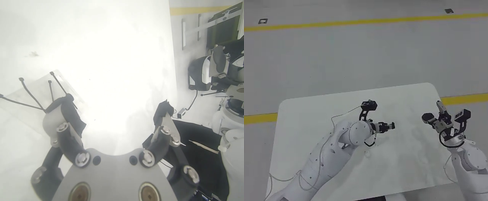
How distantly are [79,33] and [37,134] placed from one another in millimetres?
239

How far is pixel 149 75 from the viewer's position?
33.4 cm

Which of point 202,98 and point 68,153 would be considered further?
point 202,98

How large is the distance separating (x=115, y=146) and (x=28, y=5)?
389 mm

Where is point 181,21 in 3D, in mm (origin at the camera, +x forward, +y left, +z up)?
(1523, -1146, 1407)

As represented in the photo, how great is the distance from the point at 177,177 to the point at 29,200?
1.031 feet

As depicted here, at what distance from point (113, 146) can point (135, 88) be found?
0.216 metres

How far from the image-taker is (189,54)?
1.868 metres

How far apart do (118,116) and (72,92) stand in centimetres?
15.8

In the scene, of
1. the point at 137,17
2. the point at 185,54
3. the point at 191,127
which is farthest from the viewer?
the point at 185,54

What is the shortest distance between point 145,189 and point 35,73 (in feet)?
0.769

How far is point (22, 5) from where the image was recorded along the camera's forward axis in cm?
14.5

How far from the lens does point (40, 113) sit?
0.178 meters

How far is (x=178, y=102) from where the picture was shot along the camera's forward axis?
6.668ft

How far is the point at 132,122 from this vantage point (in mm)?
324

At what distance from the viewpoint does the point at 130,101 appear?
0.997ft

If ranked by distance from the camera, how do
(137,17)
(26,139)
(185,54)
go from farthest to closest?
(185,54) > (137,17) > (26,139)

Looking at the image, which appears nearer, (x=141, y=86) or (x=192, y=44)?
(x=141, y=86)

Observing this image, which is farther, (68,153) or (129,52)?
(129,52)

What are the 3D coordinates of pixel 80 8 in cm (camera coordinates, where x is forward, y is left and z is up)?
(18.8, 8.1, 20.3)

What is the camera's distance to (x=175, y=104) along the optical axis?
486 mm

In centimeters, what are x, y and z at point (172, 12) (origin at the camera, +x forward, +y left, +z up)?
(136.8, -89.4, 141.7)

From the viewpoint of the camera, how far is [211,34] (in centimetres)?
201.6
